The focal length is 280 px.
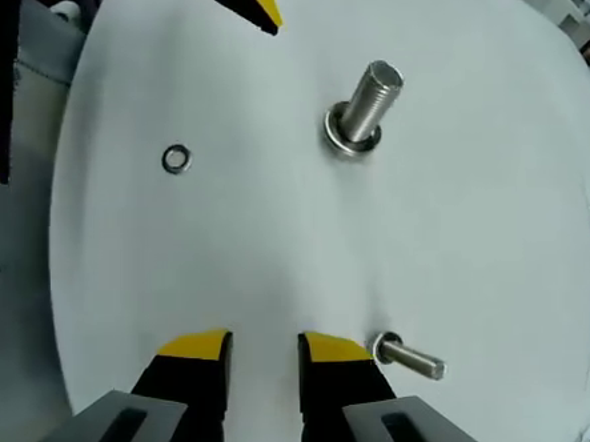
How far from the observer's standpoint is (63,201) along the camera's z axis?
0.142m

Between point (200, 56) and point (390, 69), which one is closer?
point (390, 69)

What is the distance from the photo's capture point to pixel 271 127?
0.171 meters

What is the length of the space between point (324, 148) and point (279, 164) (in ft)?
0.102

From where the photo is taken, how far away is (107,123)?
0.157 metres

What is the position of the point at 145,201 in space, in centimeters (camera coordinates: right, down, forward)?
(-8.8, -1.1, 15.1)

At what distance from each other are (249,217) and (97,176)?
0.345ft

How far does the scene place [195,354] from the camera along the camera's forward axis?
0.083m

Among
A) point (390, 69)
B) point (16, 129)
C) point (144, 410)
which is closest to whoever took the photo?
point (144, 410)

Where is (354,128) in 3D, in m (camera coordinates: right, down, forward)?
(0.034, -0.050, 0.147)

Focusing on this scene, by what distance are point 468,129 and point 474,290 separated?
0.127 meters

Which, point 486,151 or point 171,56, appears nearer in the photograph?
point 171,56

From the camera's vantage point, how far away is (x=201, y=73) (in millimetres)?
173

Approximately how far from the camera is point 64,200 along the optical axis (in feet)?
0.468

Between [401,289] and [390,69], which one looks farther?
[401,289]

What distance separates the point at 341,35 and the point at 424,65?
7.8cm

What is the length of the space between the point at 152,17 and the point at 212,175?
6.86 inches

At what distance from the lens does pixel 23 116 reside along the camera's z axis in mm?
140

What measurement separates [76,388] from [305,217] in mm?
189

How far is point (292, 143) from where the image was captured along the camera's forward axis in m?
0.170

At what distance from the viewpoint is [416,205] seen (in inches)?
6.86

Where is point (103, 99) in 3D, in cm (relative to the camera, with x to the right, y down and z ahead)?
(-13.9, -9.1, 16.0)

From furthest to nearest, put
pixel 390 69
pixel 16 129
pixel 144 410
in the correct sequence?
pixel 16 129, pixel 390 69, pixel 144 410
